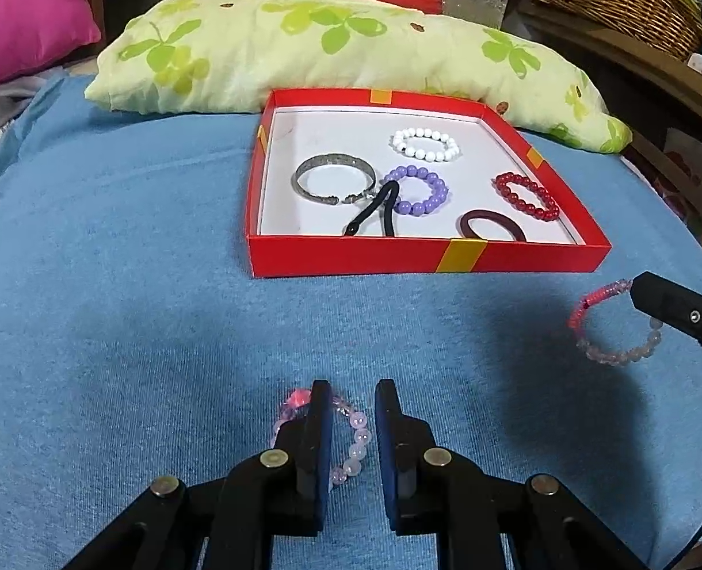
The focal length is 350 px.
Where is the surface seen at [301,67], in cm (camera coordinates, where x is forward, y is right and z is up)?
(32.7, -5.3, 23.5)

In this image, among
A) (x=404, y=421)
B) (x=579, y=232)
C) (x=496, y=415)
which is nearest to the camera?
(x=404, y=421)

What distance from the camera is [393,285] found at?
203 millimetres

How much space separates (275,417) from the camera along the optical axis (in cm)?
14.9

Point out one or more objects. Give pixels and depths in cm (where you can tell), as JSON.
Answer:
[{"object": "black hair tie", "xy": [389, 192]}, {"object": "red bead bracelet", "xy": [527, 196]}, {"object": "silver bangle", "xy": [332, 178]}, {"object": "red box", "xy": [423, 256], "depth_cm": 19.9}, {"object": "pale pink bead bracelet", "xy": [357, 443]}, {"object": "white bead bracelet", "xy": [426, 144]}]

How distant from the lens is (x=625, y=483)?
12.9 cm

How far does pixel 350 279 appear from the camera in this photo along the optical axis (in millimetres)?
204

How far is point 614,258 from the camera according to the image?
9.99 inches

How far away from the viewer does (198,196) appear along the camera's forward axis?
246mm

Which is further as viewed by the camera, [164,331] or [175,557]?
[164,331]

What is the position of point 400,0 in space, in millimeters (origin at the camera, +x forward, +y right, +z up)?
(647, 121, 695)

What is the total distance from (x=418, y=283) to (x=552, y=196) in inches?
7.17

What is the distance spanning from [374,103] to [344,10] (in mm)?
124

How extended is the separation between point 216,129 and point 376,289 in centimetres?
25.8

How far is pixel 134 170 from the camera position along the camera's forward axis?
27.0cm

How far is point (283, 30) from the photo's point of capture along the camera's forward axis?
1.012 feet

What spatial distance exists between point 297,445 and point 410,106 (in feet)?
1.279

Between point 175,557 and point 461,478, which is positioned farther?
point 461,478
